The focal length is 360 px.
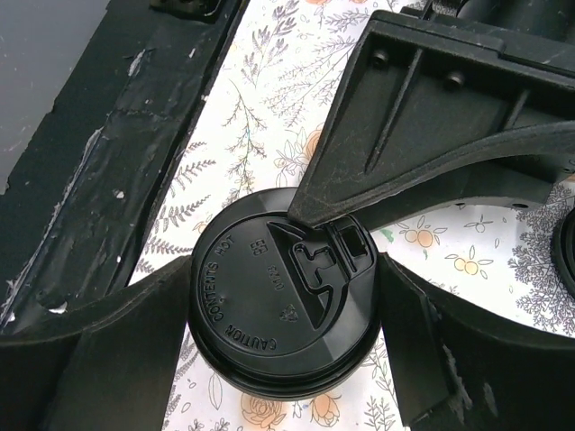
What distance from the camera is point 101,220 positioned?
272 mm

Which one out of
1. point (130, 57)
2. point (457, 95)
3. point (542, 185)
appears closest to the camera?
point (457, 95)

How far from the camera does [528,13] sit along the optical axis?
141 mm

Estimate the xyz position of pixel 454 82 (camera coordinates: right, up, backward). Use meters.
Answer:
(0.062, 0.049, -0.131)

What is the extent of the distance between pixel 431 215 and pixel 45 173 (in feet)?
1.00

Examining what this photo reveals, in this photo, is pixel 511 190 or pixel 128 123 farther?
pixel 128 123

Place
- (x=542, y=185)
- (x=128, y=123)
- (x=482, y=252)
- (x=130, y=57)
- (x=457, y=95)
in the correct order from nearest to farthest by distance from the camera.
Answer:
(x=457, y=95), (x=542, y=185), (x=482, y=252), (x=128, y=123), (x=130, y=57)

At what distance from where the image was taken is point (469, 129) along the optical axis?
132 millimetres

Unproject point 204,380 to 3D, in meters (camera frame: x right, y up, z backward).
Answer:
(-0.054, -0.107, -0.227)

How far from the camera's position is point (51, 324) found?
0.263 ft

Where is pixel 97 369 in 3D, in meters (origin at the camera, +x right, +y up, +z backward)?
(-0.040, -0.032, -0.073)

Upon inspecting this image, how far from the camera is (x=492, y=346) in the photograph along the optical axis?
63 mm

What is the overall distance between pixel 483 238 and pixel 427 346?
0.19m

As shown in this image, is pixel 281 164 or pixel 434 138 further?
pixel 281 164

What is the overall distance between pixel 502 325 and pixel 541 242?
21.9cm

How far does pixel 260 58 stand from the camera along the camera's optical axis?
1.048ft

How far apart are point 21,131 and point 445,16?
334 millimetres

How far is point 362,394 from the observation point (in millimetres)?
221

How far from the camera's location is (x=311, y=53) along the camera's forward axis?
31.9 centimetres

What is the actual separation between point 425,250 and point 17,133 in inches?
13.69

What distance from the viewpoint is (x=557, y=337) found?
2.76 inches

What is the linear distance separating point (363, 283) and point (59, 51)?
1.187ft

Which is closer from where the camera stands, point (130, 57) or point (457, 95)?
point (457, 95)
